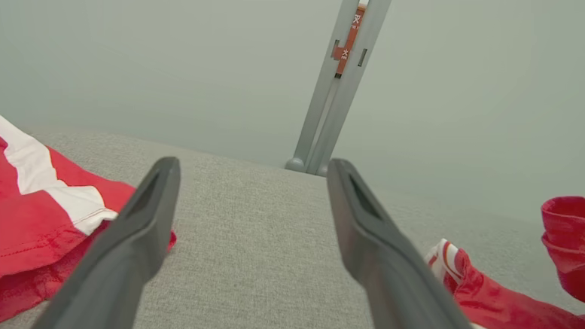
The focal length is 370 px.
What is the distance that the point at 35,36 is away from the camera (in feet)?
2.04

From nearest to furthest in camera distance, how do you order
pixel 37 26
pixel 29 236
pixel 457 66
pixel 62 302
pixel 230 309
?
pixel 62 302
pixel 29 236
pixel 230 309
pixel 37 26
pixel 457 66

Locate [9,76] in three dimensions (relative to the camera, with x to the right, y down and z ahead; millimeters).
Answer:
(-560, -175, 649)

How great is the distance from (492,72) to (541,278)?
48.5 centimetres

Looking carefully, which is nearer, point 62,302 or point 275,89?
point 62,302

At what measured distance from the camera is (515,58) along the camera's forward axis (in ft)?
2.52

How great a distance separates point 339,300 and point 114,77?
61.4 cm

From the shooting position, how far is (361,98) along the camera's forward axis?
76.6cm

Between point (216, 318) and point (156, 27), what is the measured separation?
57.9 centimetres

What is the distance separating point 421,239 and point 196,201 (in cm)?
23.8

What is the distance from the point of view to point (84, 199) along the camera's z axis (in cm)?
24.8

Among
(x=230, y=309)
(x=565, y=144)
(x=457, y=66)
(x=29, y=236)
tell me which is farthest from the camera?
(x=565, y=144)

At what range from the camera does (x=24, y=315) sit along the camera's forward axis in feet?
0.68

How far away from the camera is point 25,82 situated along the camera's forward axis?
660 millimetres

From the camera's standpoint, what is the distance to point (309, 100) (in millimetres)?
765

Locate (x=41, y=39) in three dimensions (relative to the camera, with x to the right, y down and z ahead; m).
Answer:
(-0.474, -0.238, 0.628)

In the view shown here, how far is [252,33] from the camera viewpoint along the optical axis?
2.247 feet

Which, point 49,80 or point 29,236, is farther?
point 49,80

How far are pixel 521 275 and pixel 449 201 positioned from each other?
1.708 ft

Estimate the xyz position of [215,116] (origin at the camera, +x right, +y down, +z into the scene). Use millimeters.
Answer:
(-160, -102, 753)

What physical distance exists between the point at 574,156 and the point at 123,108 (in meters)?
1.00

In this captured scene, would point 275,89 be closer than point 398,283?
No

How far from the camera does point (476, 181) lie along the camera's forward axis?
900 mm
